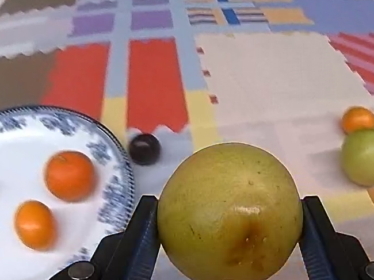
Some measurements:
Query: How wide is the yellow-green pear at column 229, row 216 where the fingers would close on it?
Result: 0.045 m
Query: Can you tell how far the yellow-green pear at column 229, row 216 is from the camera?
Result: 0.093 m
